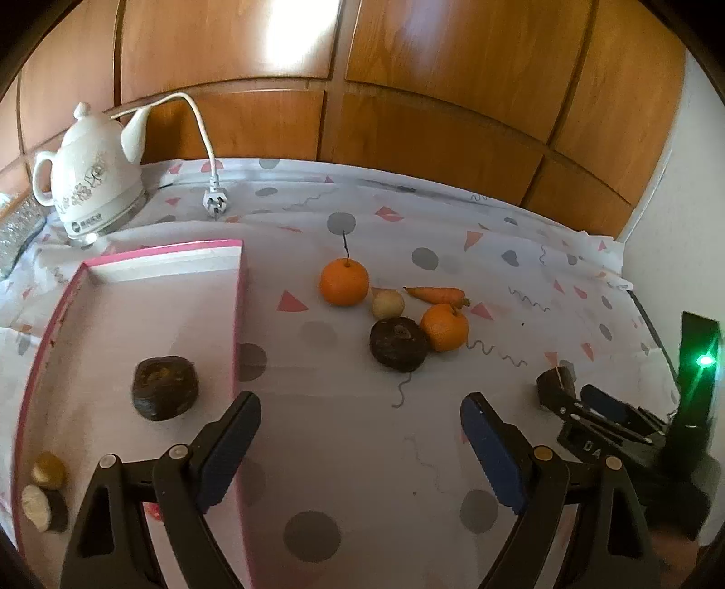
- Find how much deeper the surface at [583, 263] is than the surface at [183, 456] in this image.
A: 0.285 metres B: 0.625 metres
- A
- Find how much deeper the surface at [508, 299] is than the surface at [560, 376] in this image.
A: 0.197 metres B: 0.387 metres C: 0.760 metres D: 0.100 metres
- D
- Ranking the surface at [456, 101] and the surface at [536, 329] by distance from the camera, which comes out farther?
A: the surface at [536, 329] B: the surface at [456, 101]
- B
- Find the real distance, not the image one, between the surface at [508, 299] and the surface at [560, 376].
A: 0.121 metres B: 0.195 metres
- A
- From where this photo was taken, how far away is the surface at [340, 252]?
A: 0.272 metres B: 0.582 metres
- A
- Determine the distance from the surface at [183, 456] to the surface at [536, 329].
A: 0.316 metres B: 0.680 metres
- A
